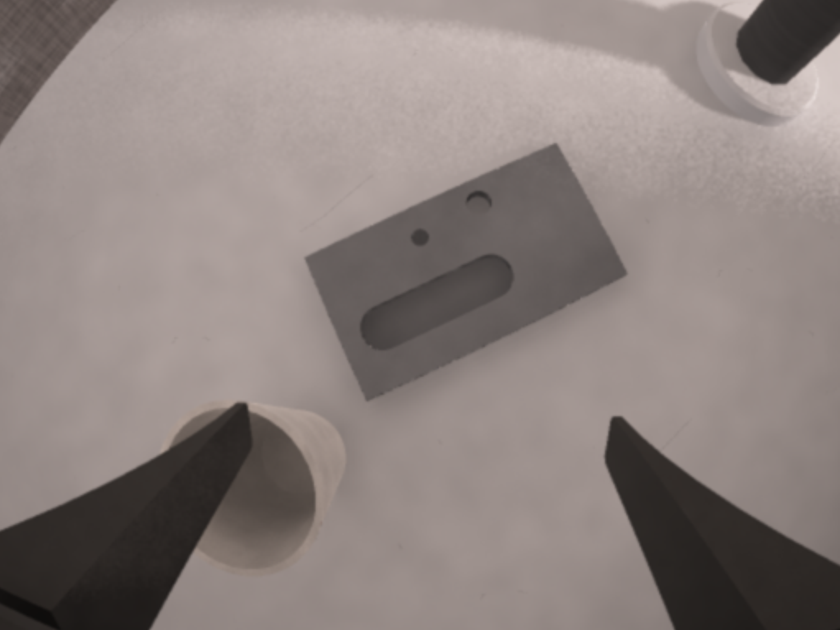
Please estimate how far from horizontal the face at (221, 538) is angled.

Approx. 83 deg

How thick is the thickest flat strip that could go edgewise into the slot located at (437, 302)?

Approx. 1 inch

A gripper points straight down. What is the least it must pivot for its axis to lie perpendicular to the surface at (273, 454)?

Approx. 0 deg

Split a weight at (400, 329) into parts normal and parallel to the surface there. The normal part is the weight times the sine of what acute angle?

Approx. 90 deg

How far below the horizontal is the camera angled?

Approx. 83 deg

